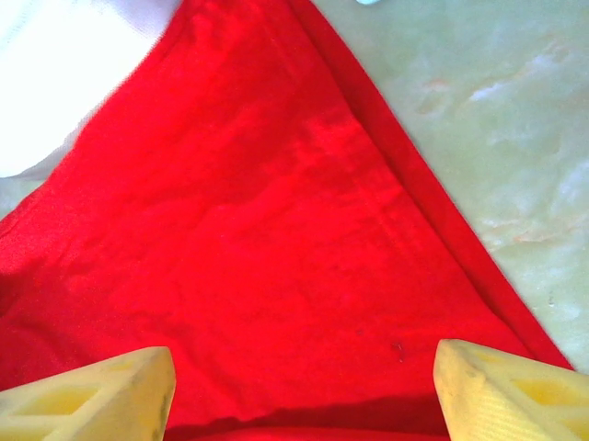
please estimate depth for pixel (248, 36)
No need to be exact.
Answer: about 8 inches
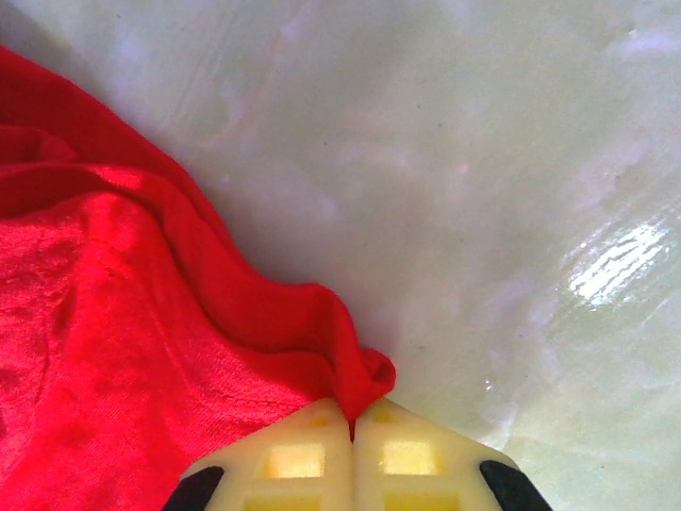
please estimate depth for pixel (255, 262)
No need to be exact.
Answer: about 4 inches
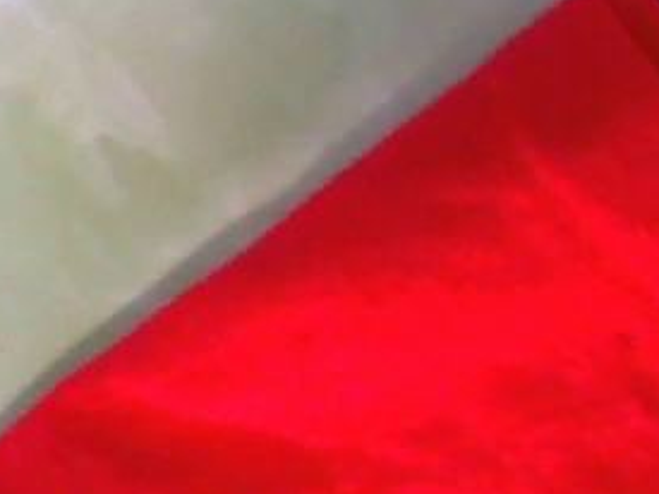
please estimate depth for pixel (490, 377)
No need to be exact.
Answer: about 5 inches
